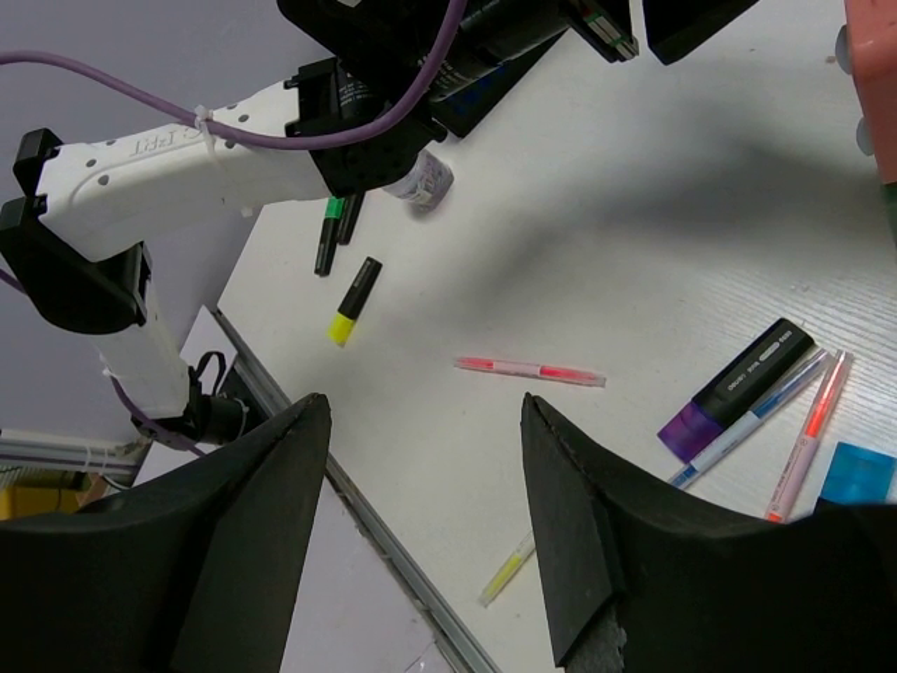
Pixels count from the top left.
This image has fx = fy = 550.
Swinging the camera right or left would put the thin blue pen near column 743, row 428 farther from the centre of view. Which is it? Format: JSON -> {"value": "left"}
Which side of the pink pen near column 547, row 372, left or right as the camera sees it, would you poke so that it slides farther from the thin blue pen near column 743, row 428? Format: JSON -> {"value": "right"}
